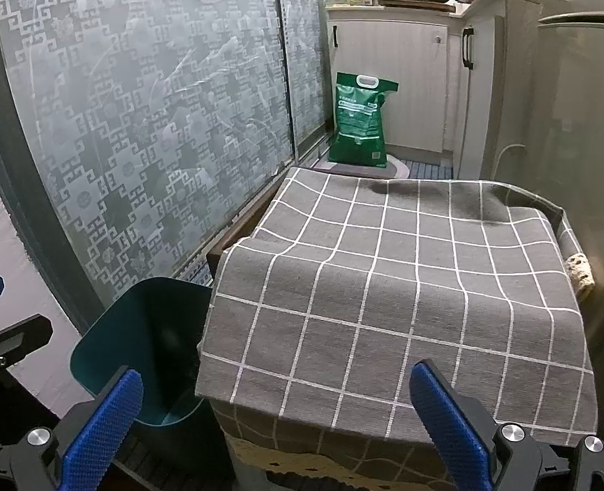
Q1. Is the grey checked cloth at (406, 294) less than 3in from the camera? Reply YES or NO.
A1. NO.

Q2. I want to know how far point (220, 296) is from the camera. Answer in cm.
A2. 22cm.

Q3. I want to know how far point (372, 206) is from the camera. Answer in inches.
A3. 13in.

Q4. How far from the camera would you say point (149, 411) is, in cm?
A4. 53cm.

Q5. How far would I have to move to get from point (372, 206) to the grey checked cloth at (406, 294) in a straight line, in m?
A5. 0.14m.

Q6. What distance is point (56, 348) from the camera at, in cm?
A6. 40cm.

